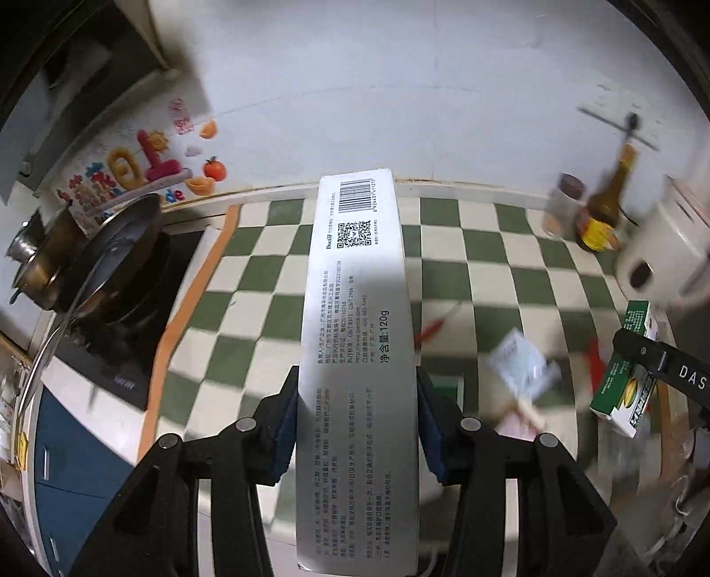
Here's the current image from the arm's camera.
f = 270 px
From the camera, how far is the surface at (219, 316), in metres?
0.393 m.

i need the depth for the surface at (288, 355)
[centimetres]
34.6 cm.

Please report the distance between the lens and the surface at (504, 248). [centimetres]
39.5 cm.

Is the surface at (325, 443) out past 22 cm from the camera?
Nope.

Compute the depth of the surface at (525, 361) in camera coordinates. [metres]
0.296 m.

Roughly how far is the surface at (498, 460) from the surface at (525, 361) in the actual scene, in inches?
11.7 in.

